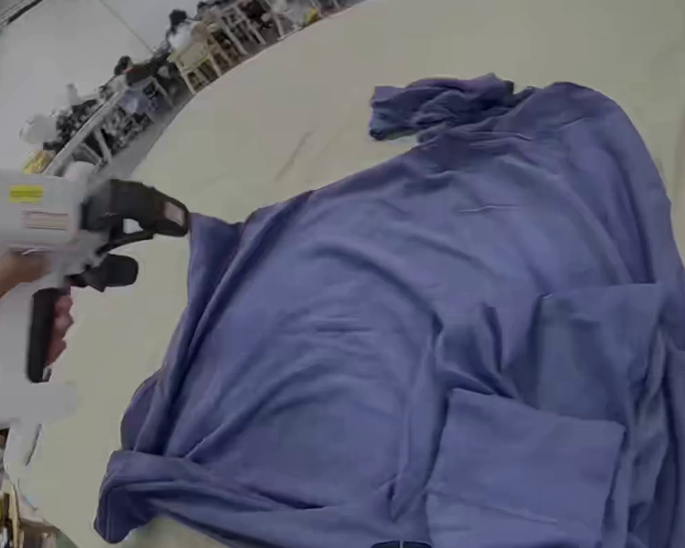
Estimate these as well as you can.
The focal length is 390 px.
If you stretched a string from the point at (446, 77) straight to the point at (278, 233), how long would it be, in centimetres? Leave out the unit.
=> 28.2
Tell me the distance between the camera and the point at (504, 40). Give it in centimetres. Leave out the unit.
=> 47.3
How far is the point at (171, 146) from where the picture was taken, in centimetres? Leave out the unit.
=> 107.5
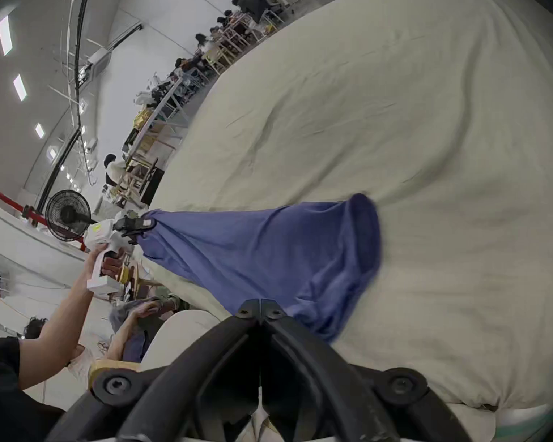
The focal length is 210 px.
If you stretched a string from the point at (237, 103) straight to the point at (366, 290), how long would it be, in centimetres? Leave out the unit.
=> 77.3
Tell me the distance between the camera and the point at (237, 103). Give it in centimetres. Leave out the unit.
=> 70.4
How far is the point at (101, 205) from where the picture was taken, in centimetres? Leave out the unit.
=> 338.1
